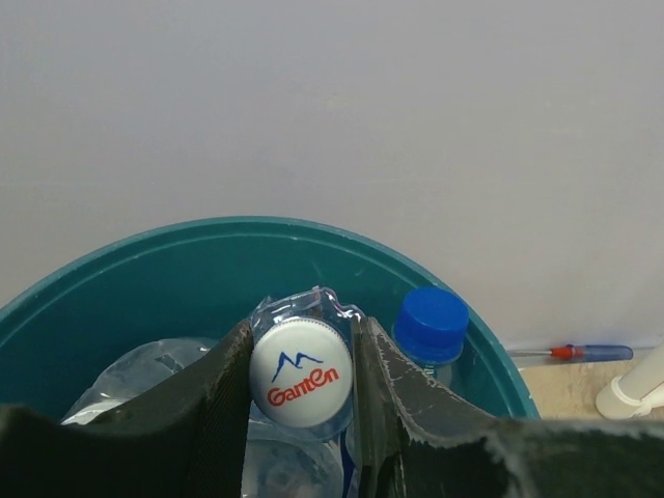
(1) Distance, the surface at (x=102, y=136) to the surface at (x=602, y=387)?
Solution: ~55.5 centimetres.
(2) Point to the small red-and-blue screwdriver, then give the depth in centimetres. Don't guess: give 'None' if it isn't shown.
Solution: (x=578, y=353), 53.5 centimetres
